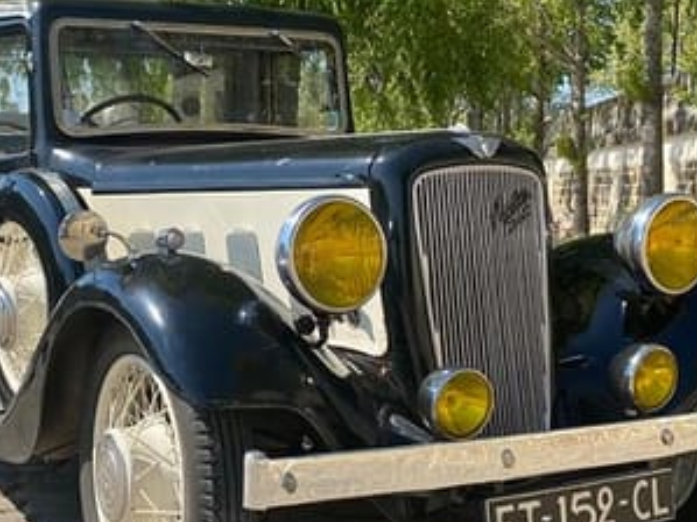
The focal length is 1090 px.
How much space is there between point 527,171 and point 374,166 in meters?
0.48

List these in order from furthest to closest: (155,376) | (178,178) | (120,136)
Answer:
(120,136) → (178,178) → (155,376)

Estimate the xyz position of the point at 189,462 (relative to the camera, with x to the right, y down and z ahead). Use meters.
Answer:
(-0.39, 0.50, 2.68)

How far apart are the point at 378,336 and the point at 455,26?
5.24m

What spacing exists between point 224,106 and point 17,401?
164cm

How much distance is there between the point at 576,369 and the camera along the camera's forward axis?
338 cm

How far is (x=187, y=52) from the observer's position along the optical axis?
437cm

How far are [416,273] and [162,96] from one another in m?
1.71

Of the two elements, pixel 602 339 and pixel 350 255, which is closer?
pixel 350 255

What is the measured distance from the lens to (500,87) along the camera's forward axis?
8.34m

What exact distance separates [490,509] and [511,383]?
0.47 metres

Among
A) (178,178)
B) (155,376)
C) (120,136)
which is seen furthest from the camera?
(120,136)

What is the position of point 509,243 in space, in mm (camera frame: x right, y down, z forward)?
(444, -50, 3145)

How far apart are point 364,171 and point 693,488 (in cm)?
158

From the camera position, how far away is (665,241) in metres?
3.47

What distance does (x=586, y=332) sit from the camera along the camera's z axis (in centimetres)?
345

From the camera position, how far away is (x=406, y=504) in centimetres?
286

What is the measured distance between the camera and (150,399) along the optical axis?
303 cm

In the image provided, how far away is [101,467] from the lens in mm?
3115

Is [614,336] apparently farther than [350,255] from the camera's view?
Yes

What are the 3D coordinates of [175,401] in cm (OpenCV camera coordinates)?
(-44, 36, 274)

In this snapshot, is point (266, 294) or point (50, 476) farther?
point (50, 476)

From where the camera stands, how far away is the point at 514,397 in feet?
10.3
